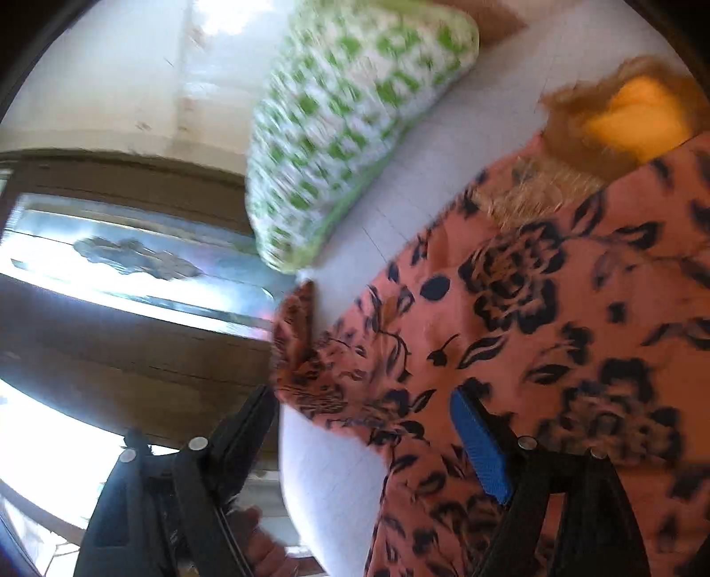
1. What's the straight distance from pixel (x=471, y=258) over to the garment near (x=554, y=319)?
About 75 millimeters.
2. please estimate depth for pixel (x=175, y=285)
About 781 millimeters.
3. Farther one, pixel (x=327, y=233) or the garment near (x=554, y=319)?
Pixel (x=327, y=233).
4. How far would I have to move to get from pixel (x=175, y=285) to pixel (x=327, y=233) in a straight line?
About 649 millimeters.
